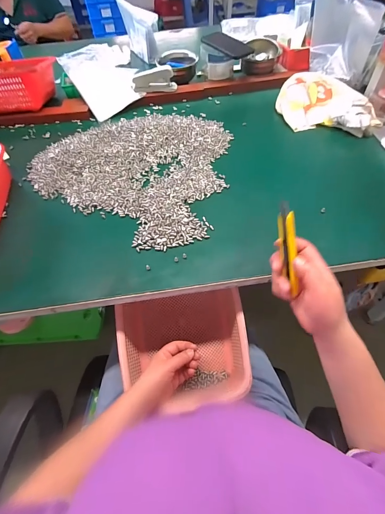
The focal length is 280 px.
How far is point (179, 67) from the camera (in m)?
0.80
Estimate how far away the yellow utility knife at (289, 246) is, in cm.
33.9
